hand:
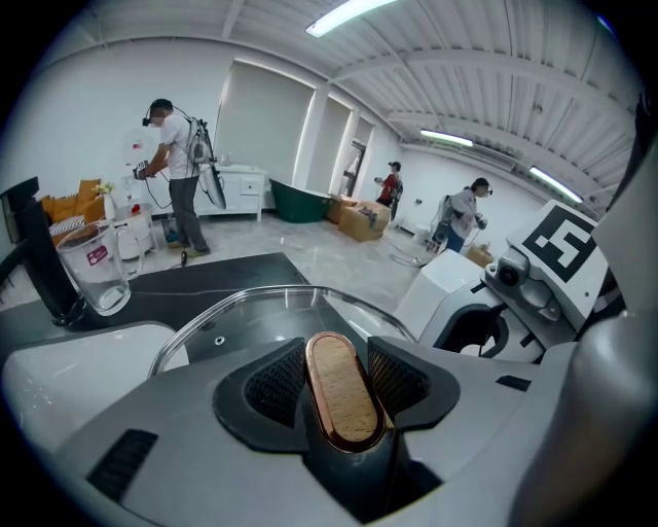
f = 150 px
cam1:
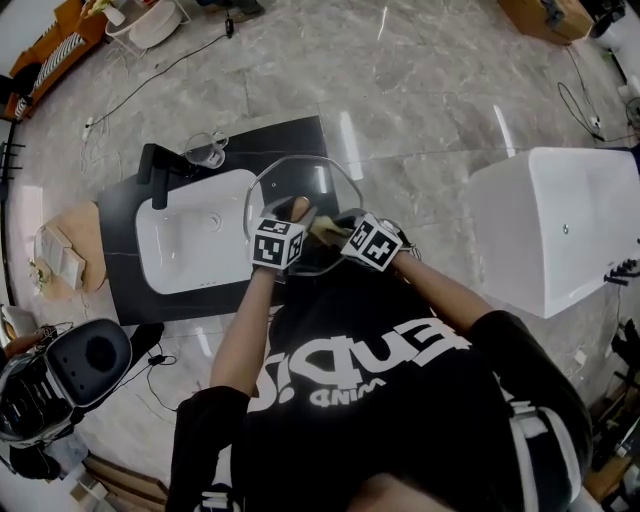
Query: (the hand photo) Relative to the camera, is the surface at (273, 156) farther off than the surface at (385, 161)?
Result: no
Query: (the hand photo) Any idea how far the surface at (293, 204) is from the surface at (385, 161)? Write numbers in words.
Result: three hundred thirty-three centimetres
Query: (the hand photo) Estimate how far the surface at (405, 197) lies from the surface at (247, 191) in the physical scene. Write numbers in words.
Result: four hundred forty centimetres
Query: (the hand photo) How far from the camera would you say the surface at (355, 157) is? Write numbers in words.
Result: three hundred fifty-one centimetres
